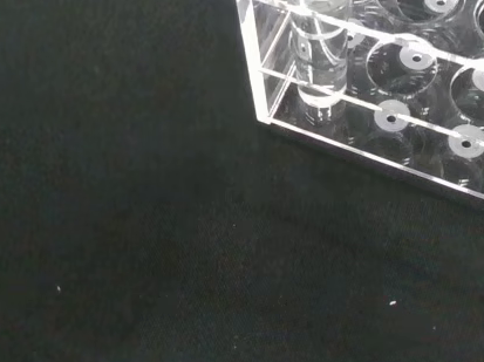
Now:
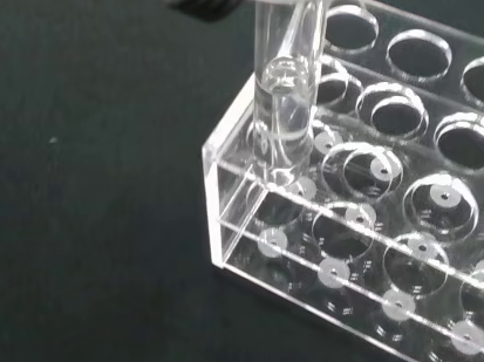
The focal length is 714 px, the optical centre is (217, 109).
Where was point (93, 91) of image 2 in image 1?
out of view
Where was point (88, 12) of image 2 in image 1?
out of view
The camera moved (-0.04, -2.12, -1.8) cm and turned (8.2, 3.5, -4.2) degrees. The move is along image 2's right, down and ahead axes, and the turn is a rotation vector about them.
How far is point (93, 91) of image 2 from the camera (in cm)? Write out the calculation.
Same point in image 1: out of view, so can't triangulate
Estimated depth ≈ 30.7 cm
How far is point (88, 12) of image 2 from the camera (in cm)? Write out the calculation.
Same point in image 1: out of view, so can't triangulate
Estimated depth ≈ 33.6 cm
